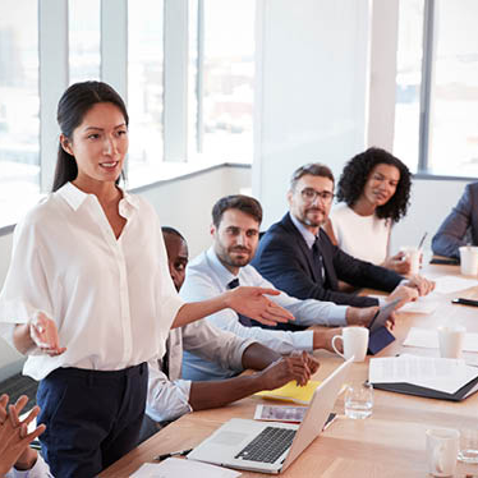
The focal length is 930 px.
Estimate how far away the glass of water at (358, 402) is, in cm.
266.8
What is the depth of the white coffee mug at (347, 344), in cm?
315.6
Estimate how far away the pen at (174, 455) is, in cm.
235.4
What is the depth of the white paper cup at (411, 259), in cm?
463.7
